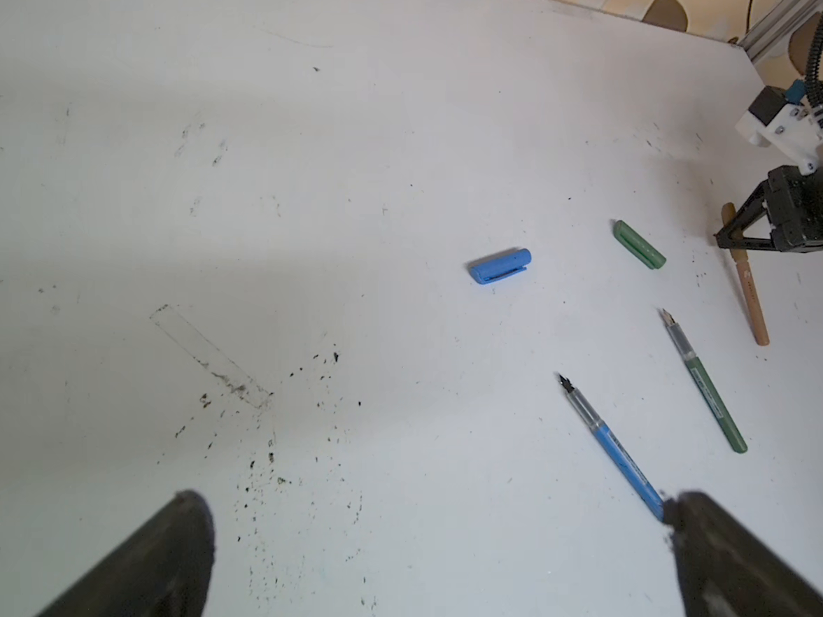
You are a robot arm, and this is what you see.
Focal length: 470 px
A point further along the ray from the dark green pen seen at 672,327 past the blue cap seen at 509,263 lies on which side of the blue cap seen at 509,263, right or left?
left
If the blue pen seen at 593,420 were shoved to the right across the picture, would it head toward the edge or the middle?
the edge
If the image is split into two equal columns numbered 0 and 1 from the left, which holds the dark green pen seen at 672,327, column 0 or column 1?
column 1
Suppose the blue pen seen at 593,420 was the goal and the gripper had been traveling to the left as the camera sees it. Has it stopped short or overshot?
overshot
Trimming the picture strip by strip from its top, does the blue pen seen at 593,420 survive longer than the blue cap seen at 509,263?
yes
